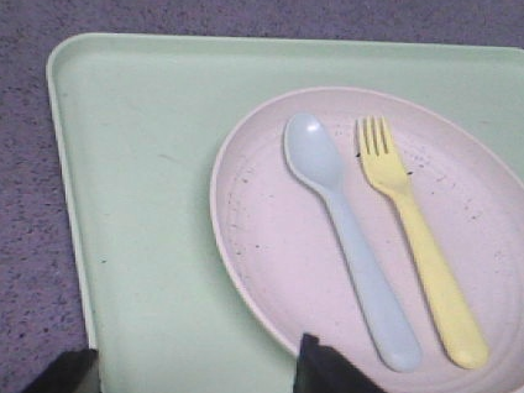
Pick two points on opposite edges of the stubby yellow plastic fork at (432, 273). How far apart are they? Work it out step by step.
Actual size ≈ 16.2 cm
Endpoints: (362, 119), (475, 367)
Size in the image = sqrt((475 - 362)^2 + (367 - 119)^2) = 273 px
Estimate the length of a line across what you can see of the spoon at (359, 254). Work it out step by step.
Actual size ≈ 15.9 cm
Endpoints: (292, 116), (414, 367)
Size in the image = sqrt((414 - 292)^2 + (367 - 116)^2) = 279 px
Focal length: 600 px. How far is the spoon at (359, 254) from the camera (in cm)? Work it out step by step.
Depth = focal length * actual size / size in the image = 600 * 15.9 / 279 = 34.2 cm
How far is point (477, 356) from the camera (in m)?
0.308
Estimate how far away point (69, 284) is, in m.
0.292
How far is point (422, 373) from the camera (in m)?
0.302
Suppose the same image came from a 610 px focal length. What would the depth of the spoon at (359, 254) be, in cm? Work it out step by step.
Depth = focal length * actual size / size in the image = 610 * 15.9 / 279 = 34.8 cm
